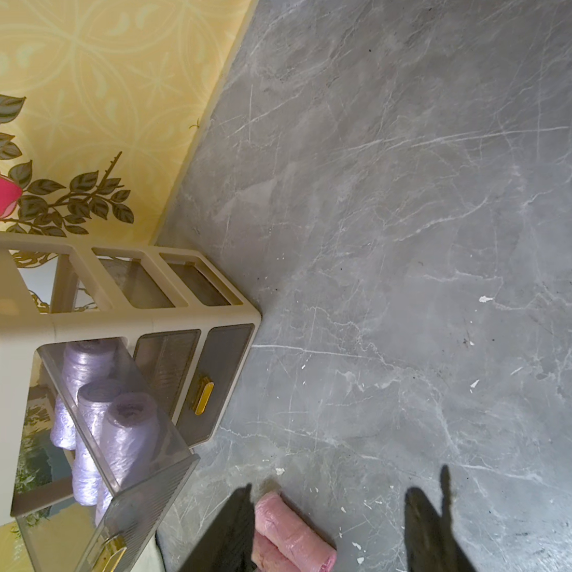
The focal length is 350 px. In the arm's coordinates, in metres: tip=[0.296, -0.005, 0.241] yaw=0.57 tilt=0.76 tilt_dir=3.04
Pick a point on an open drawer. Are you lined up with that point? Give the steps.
Open drawer: at (135, 513)
Where the gripper would land if lowered vertically: (498, 371)
Gap right in the picture ≈ -0.196 m
Gap up in the picture ≈ -0.088 m
Picture right, in the arm's axes = (cos(yaw), sin(yaw)) = (cos(0.57), sin(0.57)) = (0.842, 0.540)
Picture up, in the arm's axes = (-sin(yaw), cos(yaw)) = (-0.540, 0.842)
Move = gap right × picture right + gap up × picture up = -0.196 × (0.842, 0.540) + (-0.088) × (-0.540, 0.842) = (-0.118, -0.180) m
New position = tip + move = (0.296, -0.005) + (-0.118, -0.180) = (0.178, -0.185) m
Distance to move = √((-0.118)² + (-0.180)²) = 0.215 m
Lined up (within 0.02 m)? 0.215 ≥ 0.02, so no
